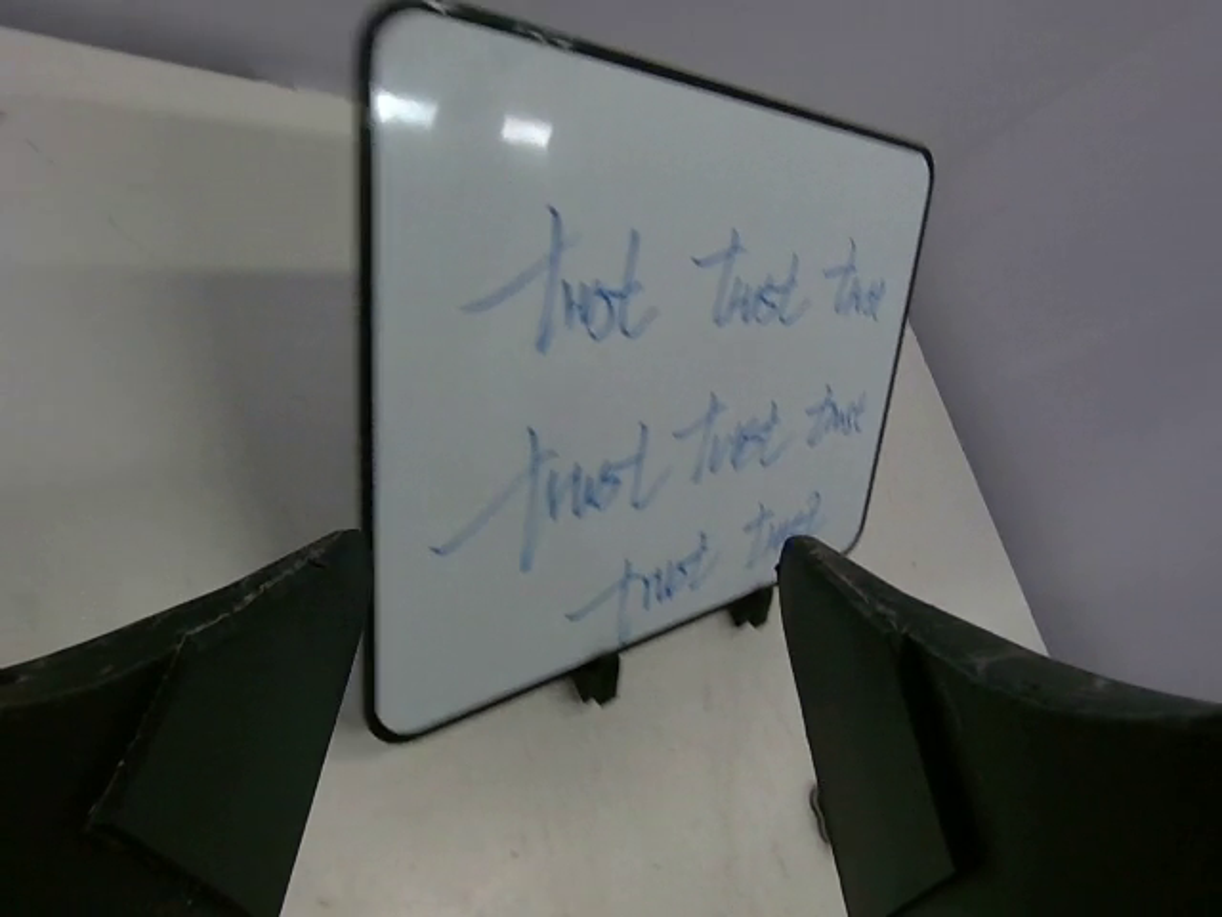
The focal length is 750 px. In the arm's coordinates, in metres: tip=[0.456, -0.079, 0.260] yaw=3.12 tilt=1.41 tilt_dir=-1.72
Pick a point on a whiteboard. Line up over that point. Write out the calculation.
Whiteboard: pixel (638, 268)
Where the gripper would land: (248, 710)
Error right in the picture ≈ 0.095 m
Error up in the picture ≈ 0.187 m
Picture right, in the arm's axes = (cos(yaw), sin(yaw)) = (cos(3.12), sin(3.12)) = (-1.000, 0.022)
Picture up, in the arm's axes = (-sin(yaw), cos(yaw)) = (-0.022, -1.000)
Move = error right × picture right + error up × picture up = 0.095 × (-1.000, 0.022) + 0.187 × (-0.022, -1.000) = (-0.099, -0.185) m
Goal = tip + move = (0.456, -0.079) + (-0.099, -0.185) = (0.357, -0.264) m
Distance to move = √((-0.099)² + (-0.185)²) = 0.210 m
Lined up before the move (within 0.02 m)? 0.210 ≥ 0.02, so no
